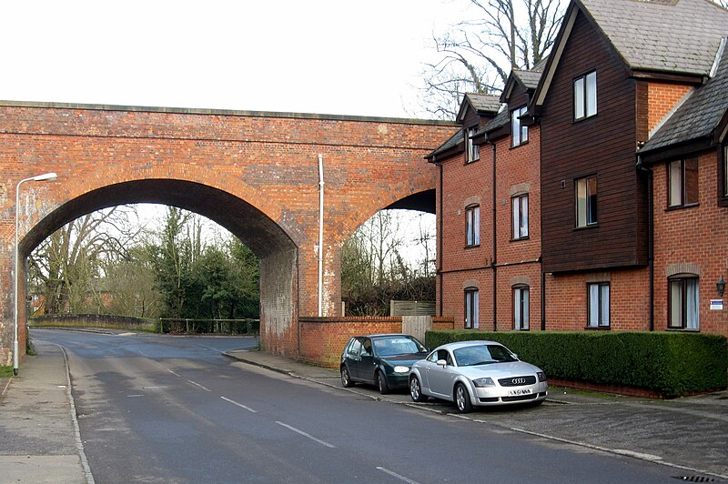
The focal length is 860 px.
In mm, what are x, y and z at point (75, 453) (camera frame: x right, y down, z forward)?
(-4276, 3131, 12672)

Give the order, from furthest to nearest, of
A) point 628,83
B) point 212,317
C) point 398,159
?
1. point 212,317
2. point 398,159
3. point 628,83

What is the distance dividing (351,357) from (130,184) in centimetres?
1272

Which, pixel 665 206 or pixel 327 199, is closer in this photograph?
pixel 665 206

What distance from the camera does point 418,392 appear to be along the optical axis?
64.8 ft

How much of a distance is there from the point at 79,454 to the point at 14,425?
443 centimetres

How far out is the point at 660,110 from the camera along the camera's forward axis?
68.5ft

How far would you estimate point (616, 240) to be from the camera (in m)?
21.1

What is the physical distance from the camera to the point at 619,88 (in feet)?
69.7

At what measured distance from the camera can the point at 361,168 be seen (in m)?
33.5

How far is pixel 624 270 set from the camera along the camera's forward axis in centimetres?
2122

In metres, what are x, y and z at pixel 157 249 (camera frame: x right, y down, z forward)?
(-14.41, 0.54, 59.84)

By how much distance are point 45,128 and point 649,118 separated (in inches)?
815

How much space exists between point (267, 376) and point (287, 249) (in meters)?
7.02

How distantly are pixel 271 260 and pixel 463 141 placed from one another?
11.5m

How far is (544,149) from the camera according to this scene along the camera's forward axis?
24406mm

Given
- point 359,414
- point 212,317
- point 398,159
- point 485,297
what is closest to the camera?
point 359,414

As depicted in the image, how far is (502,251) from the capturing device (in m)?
27.3

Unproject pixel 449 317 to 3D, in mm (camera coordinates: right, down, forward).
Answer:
(3042, 2684, 30609)

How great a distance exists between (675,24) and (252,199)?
52.7 feet

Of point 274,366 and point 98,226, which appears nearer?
point 274,366

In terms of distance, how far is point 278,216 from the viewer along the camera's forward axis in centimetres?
3253

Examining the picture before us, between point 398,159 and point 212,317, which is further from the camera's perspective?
point 212,317
